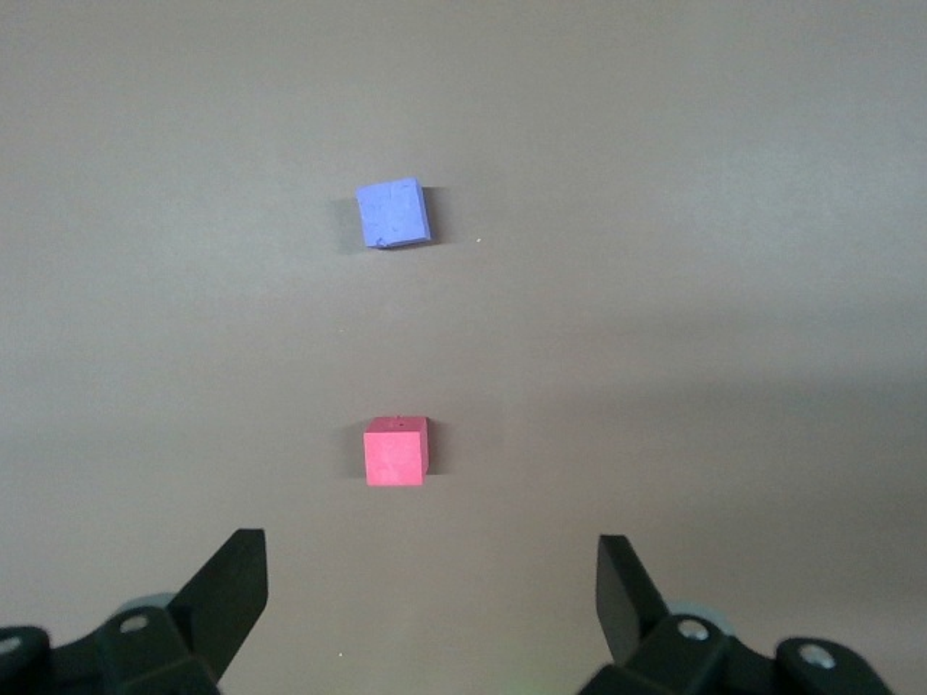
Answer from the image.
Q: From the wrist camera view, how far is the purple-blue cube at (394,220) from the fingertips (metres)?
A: 0.442 m.
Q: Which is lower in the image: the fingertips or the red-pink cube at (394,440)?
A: The fingertips.
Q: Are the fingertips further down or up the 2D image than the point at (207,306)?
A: Down.
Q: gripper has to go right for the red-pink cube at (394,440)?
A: Nope.
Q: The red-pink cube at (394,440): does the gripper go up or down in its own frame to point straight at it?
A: Down.
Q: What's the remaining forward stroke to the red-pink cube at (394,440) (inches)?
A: 16.7 in.
